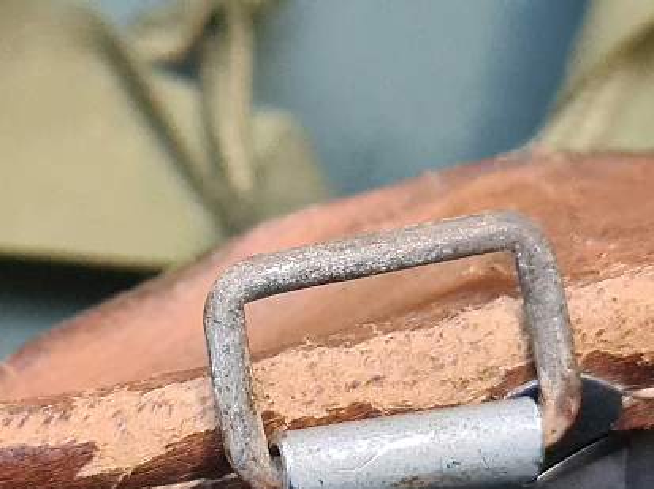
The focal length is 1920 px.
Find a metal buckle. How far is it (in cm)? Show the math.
Pixel: (382, 263)
Endpoints: (211, 355), (559, 282)
Size in pixels = sqrt((559 - 211)^2 + (355 - 282)^2) = 356 px
True size ≈ 2.3 cm
Distance = focal length * true size / size in pixels = 1920 * 2.3 / 356 = 12.4 cm
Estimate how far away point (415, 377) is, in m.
0.130
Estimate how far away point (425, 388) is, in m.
0.130
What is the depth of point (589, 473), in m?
0.142
